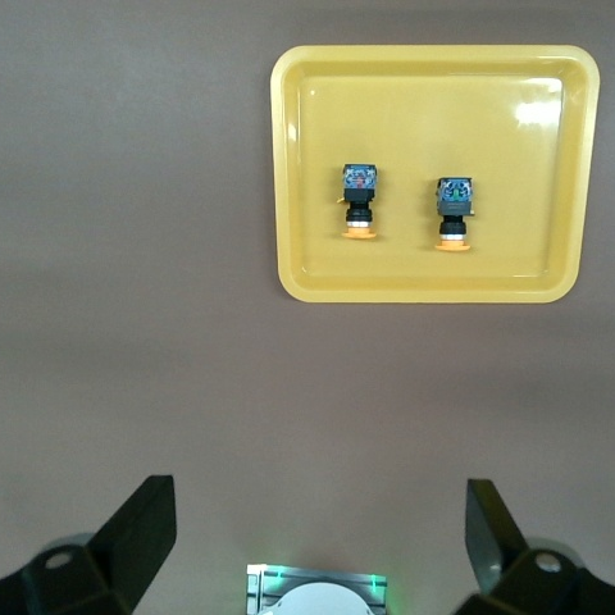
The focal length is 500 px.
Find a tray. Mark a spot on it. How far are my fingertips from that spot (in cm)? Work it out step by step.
Where the fingertips would meet: pixel (325, 490), depth ≈ 16.4 cm
Tray: pixel (490, 114), depth ≈ 53.5 cm
Forward = object depth - fingertip depth = 53.5 - 16.4 = 37.1 cm
Right of the fingertips ≈ 15.4 cm
Down from the fingertips ≈ -27.1 cm
Straight-line distance = √(forward² + right² + down²) = √(37.1² + 15.4² + (-27.1)²) = 48.5 cm
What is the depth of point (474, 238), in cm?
57.0
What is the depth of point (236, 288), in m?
0.59
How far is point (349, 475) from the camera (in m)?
0.65
